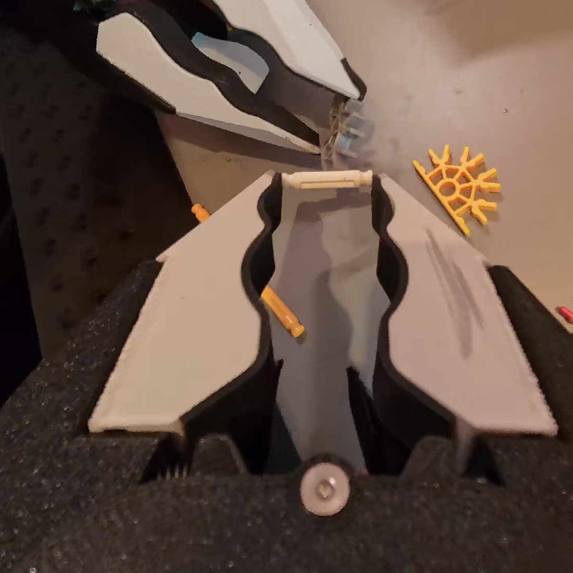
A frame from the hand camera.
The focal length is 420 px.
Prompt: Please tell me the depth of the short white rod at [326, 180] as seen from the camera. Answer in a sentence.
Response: It's about 0.145 meters away.

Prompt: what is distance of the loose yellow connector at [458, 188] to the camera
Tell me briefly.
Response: About 0.152 meters.

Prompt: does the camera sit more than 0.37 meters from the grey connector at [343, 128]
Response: no

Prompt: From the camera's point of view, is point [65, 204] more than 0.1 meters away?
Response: yes

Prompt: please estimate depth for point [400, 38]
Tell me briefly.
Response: Close to 0.177 meters.

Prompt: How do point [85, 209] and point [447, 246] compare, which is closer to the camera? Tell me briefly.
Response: Point [447, 246], it seems.

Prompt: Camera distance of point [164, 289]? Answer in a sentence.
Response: It's about 0.091 meters away.

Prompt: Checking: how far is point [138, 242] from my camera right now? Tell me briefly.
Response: Close to 0.207 meters.

